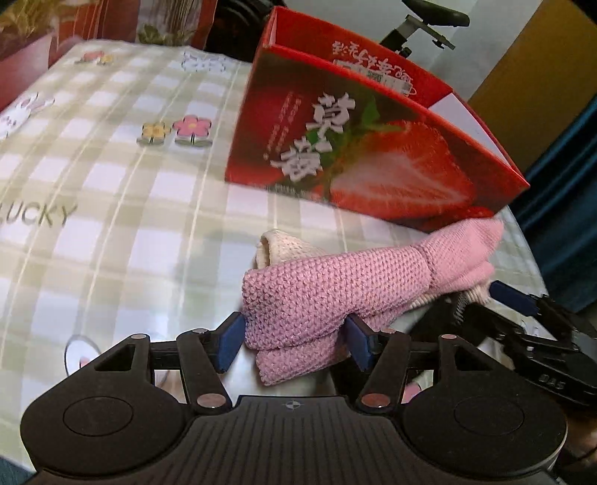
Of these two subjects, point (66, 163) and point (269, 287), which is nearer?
point (269, 287)

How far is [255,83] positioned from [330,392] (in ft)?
0.704

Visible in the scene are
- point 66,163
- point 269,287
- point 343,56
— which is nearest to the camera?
point 269,287

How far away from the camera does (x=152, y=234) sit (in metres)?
0.188

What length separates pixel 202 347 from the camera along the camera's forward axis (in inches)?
3.46

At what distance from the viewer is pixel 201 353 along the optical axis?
0.274ft

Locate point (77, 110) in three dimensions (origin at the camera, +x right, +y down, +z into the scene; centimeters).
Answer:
(-24.9, -16.3, 21.6)

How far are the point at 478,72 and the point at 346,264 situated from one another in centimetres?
98.2

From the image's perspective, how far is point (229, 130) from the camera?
278mm

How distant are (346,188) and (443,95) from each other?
300mm

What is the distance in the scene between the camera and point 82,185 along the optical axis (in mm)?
182

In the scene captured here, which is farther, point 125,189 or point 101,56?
point 101,56

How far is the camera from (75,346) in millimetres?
129

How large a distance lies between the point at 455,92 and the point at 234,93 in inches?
13.64

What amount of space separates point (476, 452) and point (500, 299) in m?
0.244

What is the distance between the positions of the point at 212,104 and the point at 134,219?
0.621ft

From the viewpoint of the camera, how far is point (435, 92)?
35.4 centimetres

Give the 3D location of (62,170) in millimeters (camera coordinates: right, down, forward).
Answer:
(-210, -75, 180)

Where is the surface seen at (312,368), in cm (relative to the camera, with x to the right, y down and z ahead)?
(1.0, 6.6, 15.0)

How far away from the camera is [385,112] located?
177 mm

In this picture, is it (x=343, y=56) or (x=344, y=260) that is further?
(x=343, y=56)

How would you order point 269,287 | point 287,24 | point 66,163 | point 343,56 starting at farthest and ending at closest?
point 343,56 → point 287,24 → point 66,163 → point 269,287

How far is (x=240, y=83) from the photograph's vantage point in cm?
34.6
